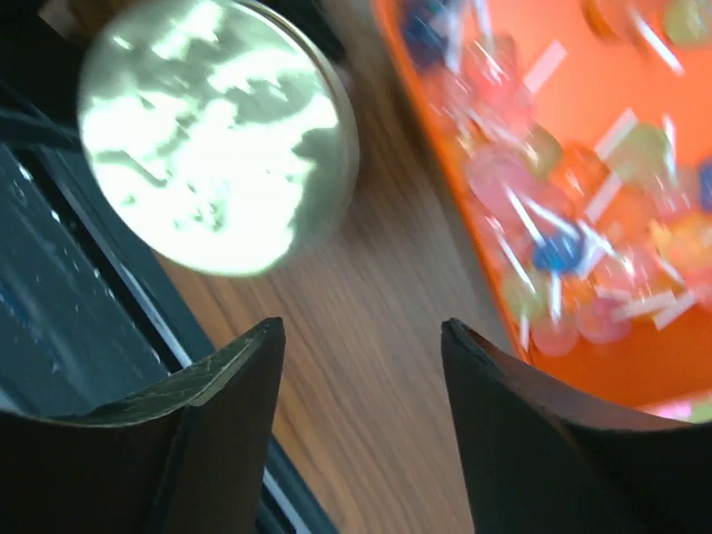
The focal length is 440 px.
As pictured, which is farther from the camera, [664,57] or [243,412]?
[664,57]

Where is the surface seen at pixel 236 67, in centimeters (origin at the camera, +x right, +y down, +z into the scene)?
(-3.5, -5.7, 12.0)

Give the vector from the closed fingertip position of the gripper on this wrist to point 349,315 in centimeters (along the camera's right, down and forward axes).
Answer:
(-0.6, 0.4, 7.9)

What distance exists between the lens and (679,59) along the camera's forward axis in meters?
0.161

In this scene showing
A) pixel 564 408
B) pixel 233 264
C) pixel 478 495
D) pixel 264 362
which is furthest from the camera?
pixel 233 264

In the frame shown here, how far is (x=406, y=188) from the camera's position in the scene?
0.644ft

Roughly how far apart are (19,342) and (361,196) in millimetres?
221

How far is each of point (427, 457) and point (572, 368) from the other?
0.112 metres

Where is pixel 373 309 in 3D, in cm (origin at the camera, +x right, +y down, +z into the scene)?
(0.4, 1.8, 22.6)

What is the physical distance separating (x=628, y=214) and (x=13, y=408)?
364 mm

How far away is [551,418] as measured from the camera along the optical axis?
6.5 centimetres

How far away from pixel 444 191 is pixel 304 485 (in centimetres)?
21.9

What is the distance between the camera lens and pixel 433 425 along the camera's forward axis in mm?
255

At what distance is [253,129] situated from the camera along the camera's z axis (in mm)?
126

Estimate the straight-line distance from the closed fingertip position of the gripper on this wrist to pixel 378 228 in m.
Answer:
0.069

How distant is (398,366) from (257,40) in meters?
0.174

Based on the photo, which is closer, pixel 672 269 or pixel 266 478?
pixel 672 269

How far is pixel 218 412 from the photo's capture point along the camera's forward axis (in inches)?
3.34

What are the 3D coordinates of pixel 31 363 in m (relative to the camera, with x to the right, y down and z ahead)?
(-0.200, 0.053, 0.259)

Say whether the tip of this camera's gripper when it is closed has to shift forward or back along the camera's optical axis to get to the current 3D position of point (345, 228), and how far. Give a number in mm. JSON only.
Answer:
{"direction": "forward", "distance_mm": 58}

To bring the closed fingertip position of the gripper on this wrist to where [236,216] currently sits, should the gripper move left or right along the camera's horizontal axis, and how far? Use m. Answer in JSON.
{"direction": "left", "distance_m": 0.039}

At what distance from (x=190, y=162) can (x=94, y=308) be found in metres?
0.156

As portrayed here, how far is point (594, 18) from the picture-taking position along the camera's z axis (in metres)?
0.158

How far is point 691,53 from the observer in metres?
0.159

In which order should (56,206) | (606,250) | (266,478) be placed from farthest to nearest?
(266,478)
(56,206)
(606,250)

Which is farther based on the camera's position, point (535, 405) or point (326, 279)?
point (326, 279)

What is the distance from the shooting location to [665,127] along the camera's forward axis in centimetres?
17.0
